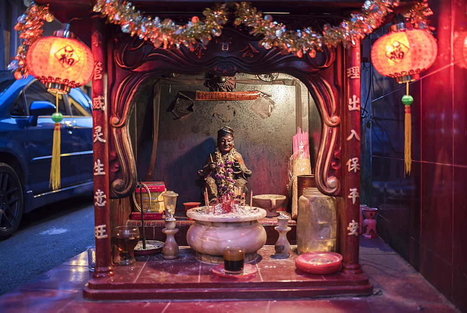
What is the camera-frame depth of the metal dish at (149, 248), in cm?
415.2
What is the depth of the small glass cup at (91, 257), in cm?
373.4
